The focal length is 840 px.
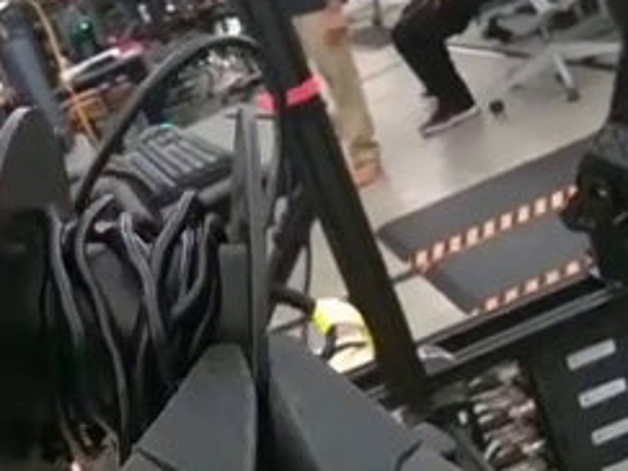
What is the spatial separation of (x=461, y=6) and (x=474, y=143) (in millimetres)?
695

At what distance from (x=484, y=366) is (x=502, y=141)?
2983 mm

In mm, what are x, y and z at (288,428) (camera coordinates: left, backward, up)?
(3, -83, -19)

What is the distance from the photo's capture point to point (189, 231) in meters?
0.12

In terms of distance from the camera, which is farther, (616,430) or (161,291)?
(616,430)

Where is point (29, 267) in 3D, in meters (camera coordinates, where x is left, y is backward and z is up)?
(0.044, -0.124, -0.005)

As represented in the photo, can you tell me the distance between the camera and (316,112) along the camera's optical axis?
0.73 meters

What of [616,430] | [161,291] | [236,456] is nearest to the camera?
[236,456]

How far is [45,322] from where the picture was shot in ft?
0.42

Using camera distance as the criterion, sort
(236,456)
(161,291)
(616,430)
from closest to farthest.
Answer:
(236,456), (161,291), (616,430)

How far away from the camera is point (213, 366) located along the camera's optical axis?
0.305 ft

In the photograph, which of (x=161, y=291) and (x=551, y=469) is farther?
(x=551, y=469)

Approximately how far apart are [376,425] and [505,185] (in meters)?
3.25

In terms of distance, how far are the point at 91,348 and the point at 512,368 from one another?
76.2 cm

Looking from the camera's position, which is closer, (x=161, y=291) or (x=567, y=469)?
(x=161, y=291)

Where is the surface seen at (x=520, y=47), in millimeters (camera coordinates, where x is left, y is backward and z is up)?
(-1068, -4631, 991)

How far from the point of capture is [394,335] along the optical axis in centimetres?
79.4

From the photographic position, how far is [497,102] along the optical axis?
4193 millimetres

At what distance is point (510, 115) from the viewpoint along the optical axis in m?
4.00

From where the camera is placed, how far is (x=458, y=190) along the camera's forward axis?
11.022ft

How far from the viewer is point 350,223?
0.76m

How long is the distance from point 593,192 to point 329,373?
773 mm

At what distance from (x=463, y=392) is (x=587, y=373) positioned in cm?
12.1
